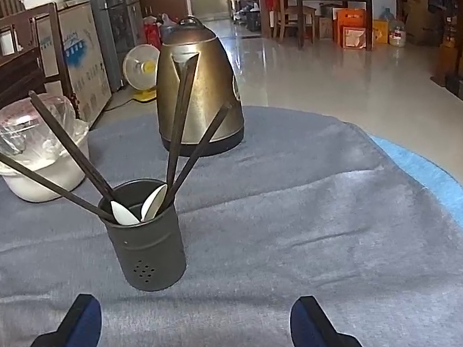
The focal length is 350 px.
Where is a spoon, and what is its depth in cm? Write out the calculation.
Pixel: (153, 203)
Endpoints: (143, 221), (162, 183)
Span in pixels = √((162 - 143)² + (221 - 183)²) = 42 px
Real span ≈ 4.0 cm
Depth = focal length · real span / span in pixels = 350 · 4.0 / 42 = 33.3 cm
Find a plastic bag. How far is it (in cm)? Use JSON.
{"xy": [18, 134], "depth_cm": 48.3}
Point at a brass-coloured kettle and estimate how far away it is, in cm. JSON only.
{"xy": [214, 81], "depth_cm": 54.5}
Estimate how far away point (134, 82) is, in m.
2.526
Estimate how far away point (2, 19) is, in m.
1.356
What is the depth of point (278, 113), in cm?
71.5
